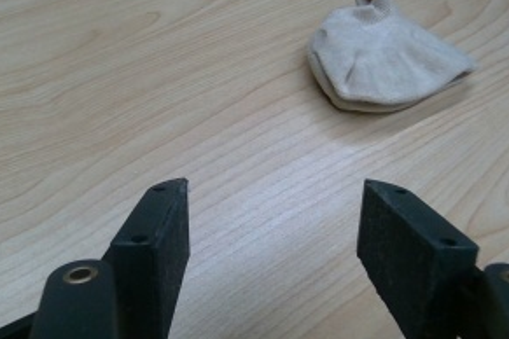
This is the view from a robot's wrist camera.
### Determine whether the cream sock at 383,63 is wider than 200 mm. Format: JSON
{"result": false}

